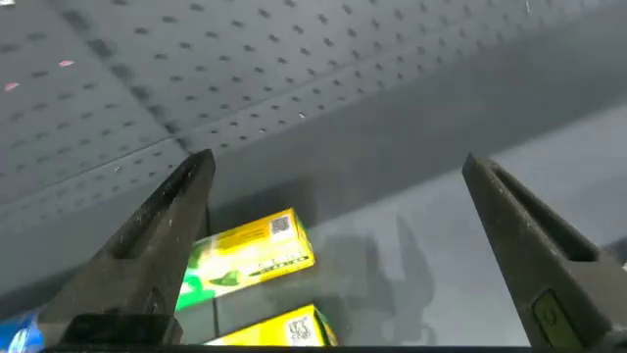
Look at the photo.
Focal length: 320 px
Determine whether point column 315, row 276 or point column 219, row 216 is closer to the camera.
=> point column 315, row 276
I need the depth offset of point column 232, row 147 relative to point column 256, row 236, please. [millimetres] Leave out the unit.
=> 107
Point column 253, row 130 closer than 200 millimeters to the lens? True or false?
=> false
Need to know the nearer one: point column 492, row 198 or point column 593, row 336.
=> point column 593, row 336
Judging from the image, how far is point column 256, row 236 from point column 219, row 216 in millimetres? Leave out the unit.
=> 78
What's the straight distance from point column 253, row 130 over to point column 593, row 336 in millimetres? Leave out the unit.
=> 289
